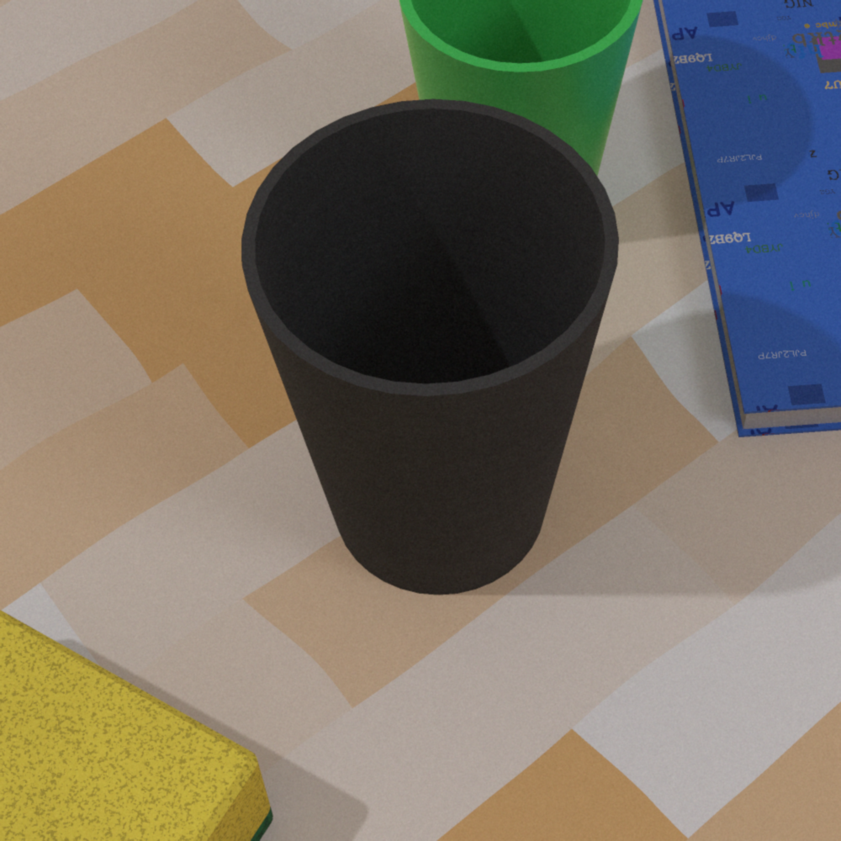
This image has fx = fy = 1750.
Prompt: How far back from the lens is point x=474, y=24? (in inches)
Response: Depth: 19.8 in.

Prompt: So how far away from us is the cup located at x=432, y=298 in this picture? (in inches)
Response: About 17.7 in from the camera.

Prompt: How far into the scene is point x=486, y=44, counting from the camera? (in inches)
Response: Depth: 20.1 in.

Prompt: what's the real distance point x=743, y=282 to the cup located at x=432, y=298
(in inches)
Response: My estimate is 3.9 in.

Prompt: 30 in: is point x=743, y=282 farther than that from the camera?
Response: No

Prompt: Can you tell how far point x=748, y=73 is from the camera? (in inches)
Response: Approximately 21.3 in.

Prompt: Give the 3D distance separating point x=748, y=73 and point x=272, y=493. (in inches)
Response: Somewhere around 7.9 in.

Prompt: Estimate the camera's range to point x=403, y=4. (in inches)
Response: Roughly 18.0 in from the viewpoint.

